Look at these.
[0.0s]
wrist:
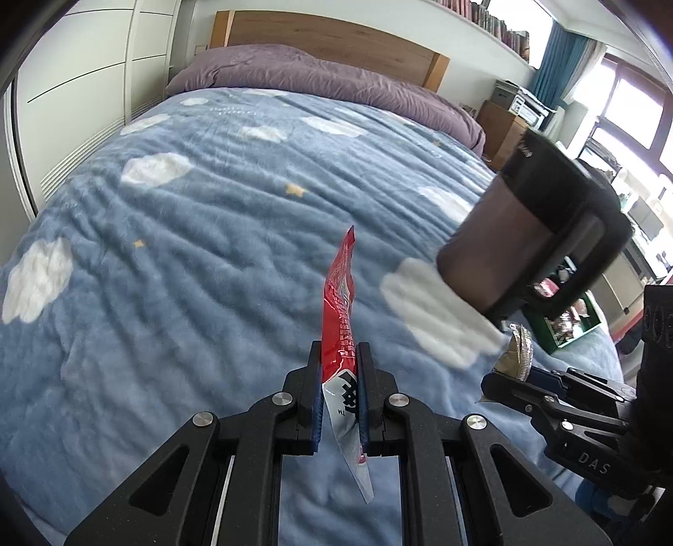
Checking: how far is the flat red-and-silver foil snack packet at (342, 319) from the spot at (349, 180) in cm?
Estimated: 35.8 centimeters.
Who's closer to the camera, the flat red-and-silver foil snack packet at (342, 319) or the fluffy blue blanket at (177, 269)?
Closer: the flat red-and-silver foil snack packet
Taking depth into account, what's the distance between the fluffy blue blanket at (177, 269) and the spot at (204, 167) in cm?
21.9 centimeters or so.
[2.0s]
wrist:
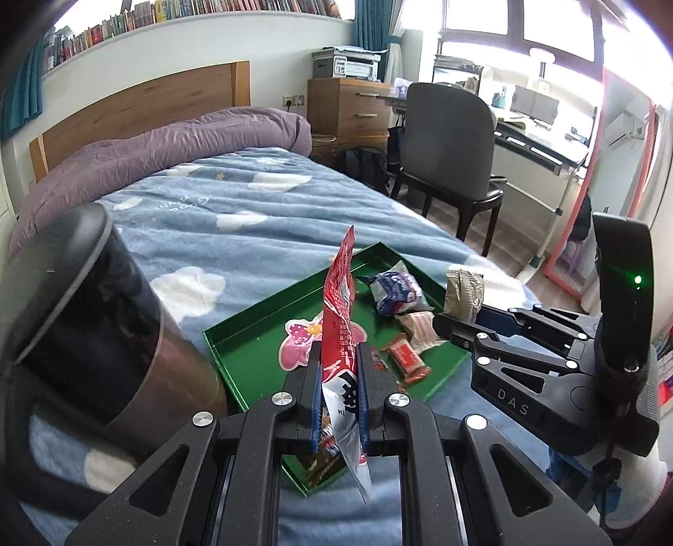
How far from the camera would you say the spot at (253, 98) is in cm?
134.6 centimeters.
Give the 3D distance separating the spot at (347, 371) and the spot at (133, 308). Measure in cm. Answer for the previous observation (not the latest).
Just about 21.6 centimeters.
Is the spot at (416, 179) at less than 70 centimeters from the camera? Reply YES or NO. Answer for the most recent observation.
NO
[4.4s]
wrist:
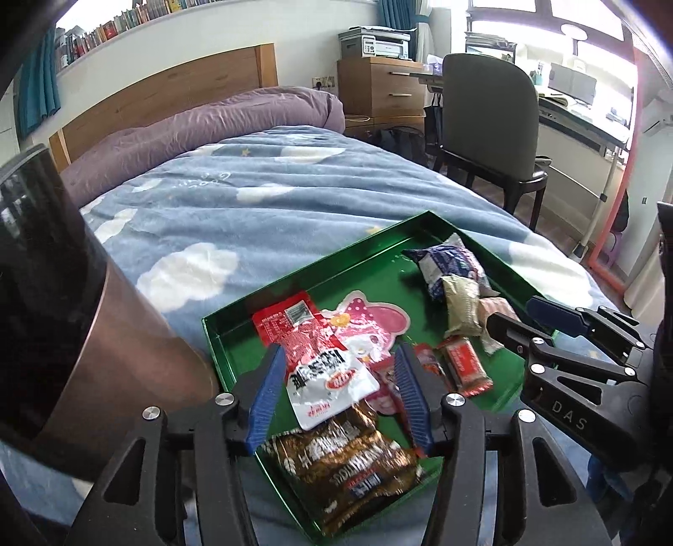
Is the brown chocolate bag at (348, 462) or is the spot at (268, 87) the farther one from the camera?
The spot at (268, 87) is more distant.
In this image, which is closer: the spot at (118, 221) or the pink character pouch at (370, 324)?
The pink character pouch at (370, 324), I think.
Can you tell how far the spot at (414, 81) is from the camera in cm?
127.6 centimeters.
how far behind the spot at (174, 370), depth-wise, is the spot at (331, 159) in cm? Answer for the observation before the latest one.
Around 141.6 centimeters, I think.
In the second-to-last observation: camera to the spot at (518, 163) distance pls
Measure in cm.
The camera is 114.0 centimeters from the spot at (518, 163).
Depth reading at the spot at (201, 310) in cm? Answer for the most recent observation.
I'd estimate 25.8 centimeters.
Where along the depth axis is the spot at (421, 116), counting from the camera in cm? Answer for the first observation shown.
Roughly 99.0 centimeters.
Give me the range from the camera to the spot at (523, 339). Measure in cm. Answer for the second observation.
Close to 30.7 centimeters.
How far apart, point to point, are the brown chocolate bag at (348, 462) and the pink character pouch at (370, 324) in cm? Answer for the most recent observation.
I get 12.9 centimeters.
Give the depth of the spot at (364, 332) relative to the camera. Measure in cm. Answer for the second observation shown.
Looks like 32.5 centimeters.
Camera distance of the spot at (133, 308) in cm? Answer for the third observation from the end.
Depth: 18.9 centimeters.
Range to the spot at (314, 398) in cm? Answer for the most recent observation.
Roughly 17.6 centimeters.
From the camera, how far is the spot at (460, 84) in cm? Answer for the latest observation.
The camera is 64.1 centimeters from the spot at (460, 84).
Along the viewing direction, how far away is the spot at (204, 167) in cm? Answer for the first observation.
It's about 34.9 centimeters away.
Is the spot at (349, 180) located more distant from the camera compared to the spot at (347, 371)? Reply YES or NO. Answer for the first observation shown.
YES
